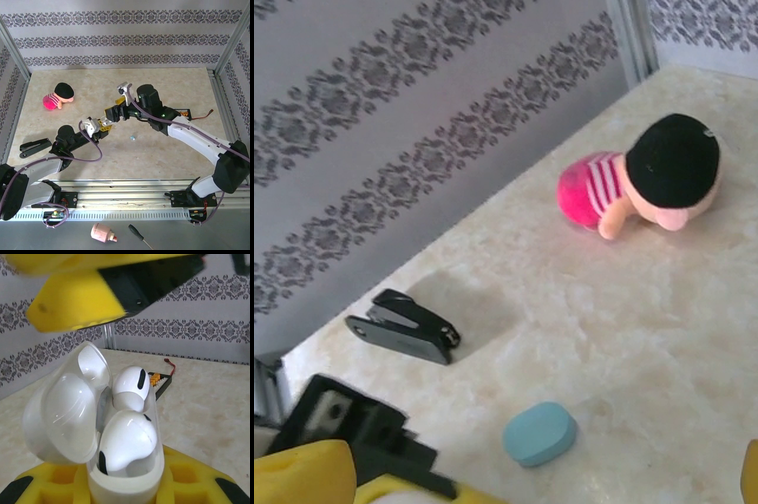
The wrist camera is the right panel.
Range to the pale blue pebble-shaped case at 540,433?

Approximately 37.2cm.

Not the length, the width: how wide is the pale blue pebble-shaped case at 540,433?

Approximately 5.9cm.

